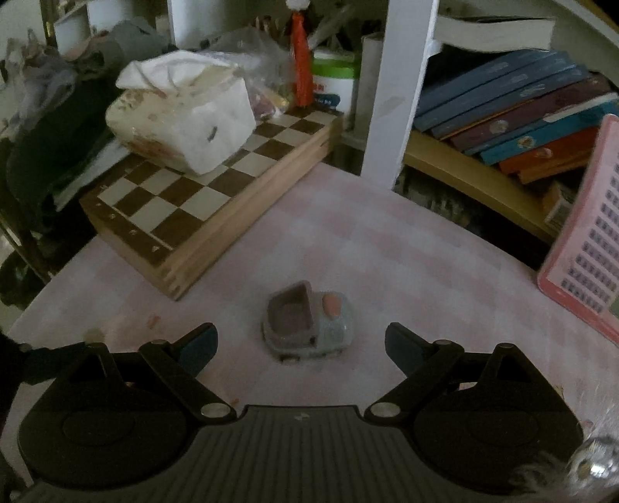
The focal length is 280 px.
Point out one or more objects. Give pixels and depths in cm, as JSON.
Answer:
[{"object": "pink tablecloth", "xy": [387, 263], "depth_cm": 24.6}, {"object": "small toy car", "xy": [308, 323], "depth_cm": 16.5}]

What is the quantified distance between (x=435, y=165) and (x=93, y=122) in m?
0.40

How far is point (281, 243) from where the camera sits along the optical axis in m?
0.26

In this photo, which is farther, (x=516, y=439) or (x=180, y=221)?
(x=180, y=221)

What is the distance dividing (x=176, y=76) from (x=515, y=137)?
1.189ft

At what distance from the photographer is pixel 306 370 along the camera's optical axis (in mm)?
189

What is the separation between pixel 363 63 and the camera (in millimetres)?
286

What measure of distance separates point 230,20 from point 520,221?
62.3 centimetres

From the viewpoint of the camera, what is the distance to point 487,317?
0.21 metres

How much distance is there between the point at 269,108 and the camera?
0.954 feet

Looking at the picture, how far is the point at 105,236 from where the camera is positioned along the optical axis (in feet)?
0.75

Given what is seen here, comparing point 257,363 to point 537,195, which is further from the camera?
point 537,195

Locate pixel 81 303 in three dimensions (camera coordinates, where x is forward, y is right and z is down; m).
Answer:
(0.207, -0.197, 0.041)

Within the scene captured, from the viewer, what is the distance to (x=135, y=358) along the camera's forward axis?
76mm

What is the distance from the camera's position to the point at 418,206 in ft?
0.96

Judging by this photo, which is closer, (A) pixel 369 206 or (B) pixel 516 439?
(B) pixel 516 439

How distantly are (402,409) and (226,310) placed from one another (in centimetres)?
17.6

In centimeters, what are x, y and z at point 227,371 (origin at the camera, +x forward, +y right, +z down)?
(18.6, -4.9, 7.8)
